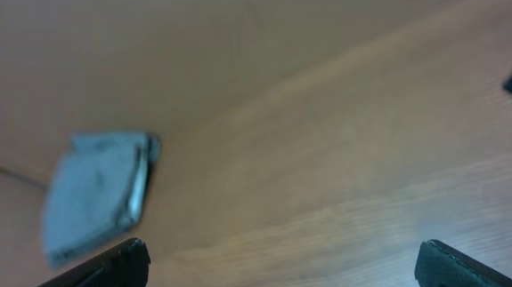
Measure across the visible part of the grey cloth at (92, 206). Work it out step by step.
Physical size ≈ 30.1 cm
Edges: (79, 254), (115, 132)
Size in pixels = √((115 − 79)² + (254 − 132)²) = 127 px
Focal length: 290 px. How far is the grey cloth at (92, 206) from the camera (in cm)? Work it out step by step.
Depth = focal length × physical size / size in pixels = 290 × 30.1 / 127 = 68.7 cm
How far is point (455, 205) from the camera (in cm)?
32.8
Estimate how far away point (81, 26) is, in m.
0.57
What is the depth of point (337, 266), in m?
0.35
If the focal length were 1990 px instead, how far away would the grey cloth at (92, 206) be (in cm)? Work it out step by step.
Depth = focal length × physical size / size in pixels = 1990 × 30.1 / 127 = 471.6 cm
